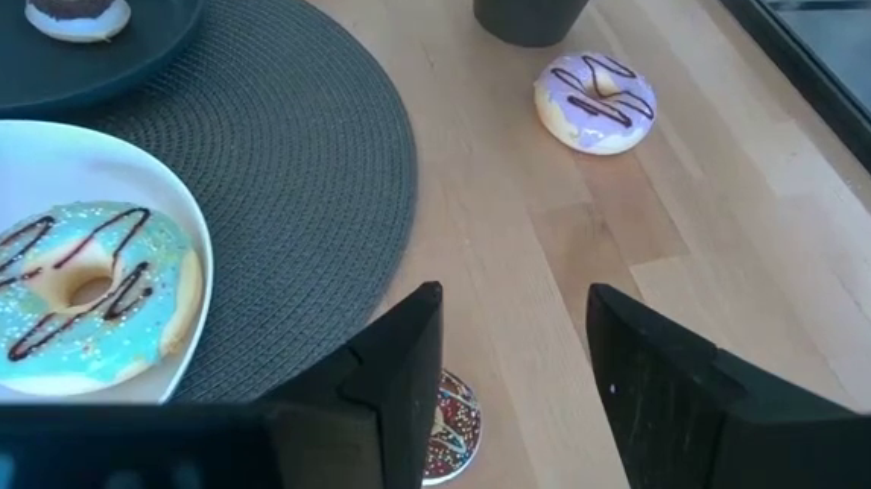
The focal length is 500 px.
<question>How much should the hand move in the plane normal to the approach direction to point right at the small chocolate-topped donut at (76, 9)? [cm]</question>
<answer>It's 24.5 centimetres to the left and 7.7 centimetres up in the gripper's frame.</answer>
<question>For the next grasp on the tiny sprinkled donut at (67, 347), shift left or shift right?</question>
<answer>It's left for the tiny sprinkled donut at (67, 347).</answer>
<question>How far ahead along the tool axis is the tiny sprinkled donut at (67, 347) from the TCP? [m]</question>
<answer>Approx. 0.058 metres.</answer>
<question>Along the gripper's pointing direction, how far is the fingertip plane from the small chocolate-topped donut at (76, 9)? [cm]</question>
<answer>About 21.9 centimetres, forward only.</answer>
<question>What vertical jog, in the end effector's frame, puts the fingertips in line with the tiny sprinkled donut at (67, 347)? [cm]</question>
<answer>The up/down move of the end effector in its own frame that lines it up with the tiny sprinkled donut at (67, 347) is 4.8 centimetres down.</answer>
